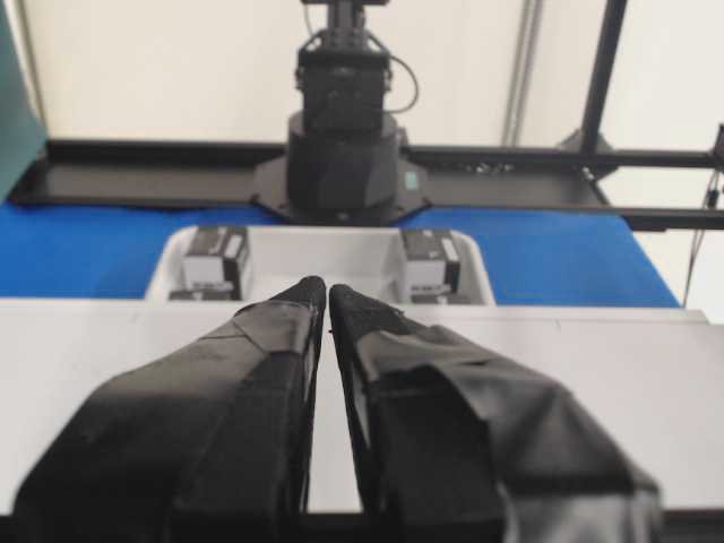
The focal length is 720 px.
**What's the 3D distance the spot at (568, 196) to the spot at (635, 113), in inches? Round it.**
26 inches

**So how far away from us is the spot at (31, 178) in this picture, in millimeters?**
665 millimeters

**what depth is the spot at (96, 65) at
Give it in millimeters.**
1152 millimeters

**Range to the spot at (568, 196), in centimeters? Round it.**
64 centimeters

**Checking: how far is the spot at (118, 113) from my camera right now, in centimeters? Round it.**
119 centimeters

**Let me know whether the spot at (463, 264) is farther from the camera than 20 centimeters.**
yes

